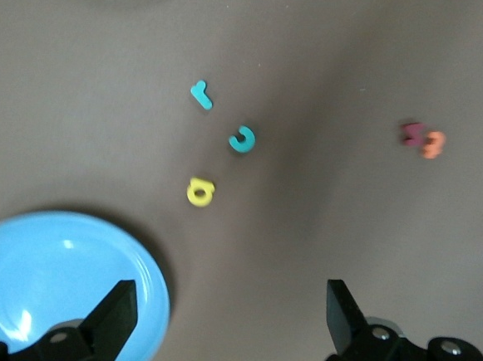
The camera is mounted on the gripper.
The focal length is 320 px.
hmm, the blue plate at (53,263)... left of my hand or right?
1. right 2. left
2
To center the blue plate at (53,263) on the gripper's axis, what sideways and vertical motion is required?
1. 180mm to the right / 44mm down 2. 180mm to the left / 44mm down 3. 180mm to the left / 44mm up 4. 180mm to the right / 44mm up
2
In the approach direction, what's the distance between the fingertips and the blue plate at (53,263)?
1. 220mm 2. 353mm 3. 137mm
3
